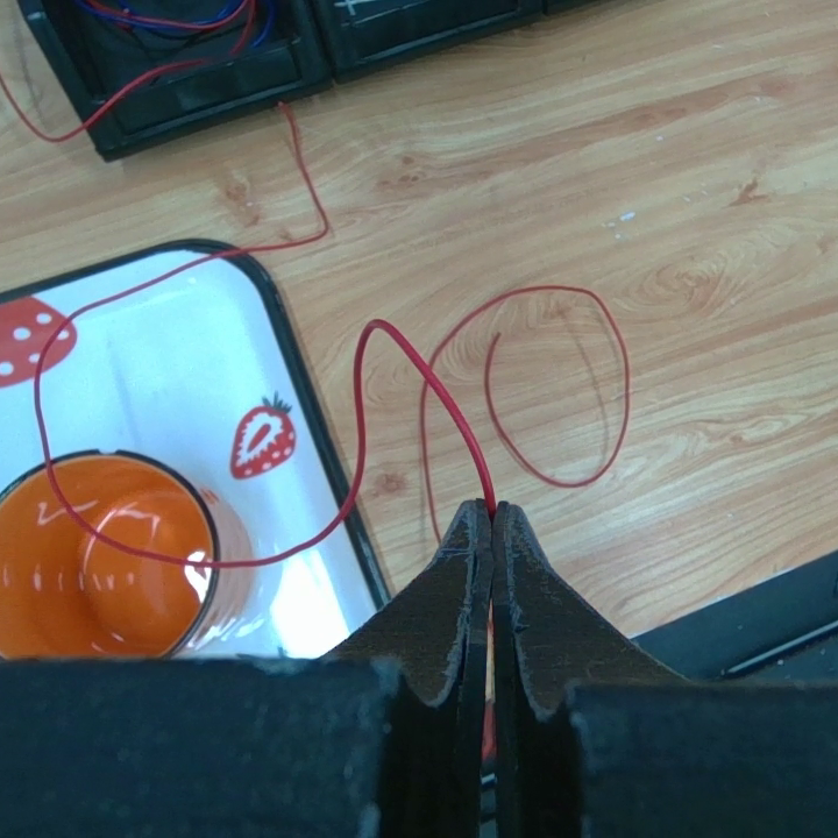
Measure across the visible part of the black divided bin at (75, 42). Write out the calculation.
True size ≈ 12.3 cm
Edge pixels: (58, 79), (331, 79)
Size in pixels = 331 - 58 = 273 px
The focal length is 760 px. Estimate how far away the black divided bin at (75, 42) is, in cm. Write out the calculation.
Distance = focal length · true size / size in pixels = 760 · 12.3 / 273 = 34.2 cm
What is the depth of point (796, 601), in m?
0.40
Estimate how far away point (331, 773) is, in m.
0.03
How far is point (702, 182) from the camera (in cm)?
43.2
